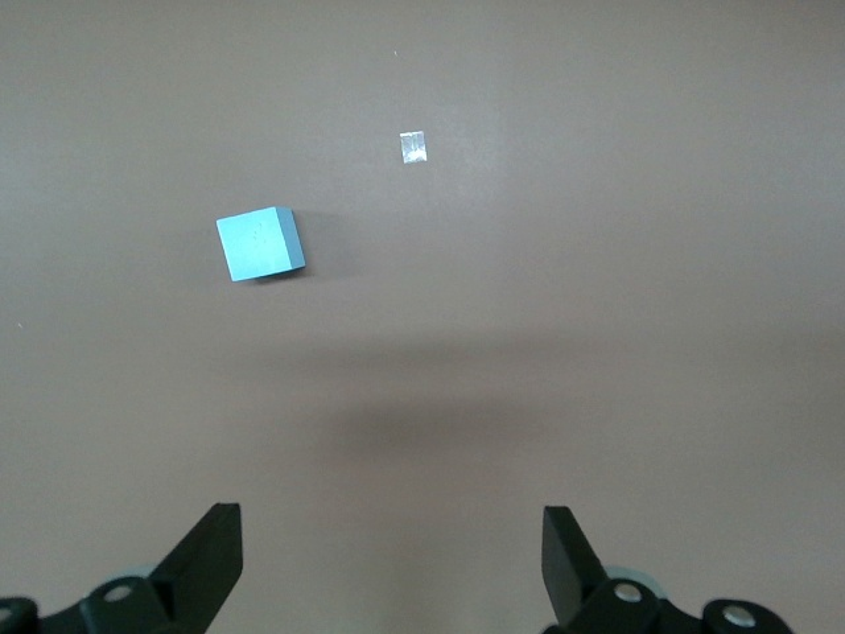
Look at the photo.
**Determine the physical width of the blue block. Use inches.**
Approximately 2.8 in.

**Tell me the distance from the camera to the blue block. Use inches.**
Approximately 19.0 in.

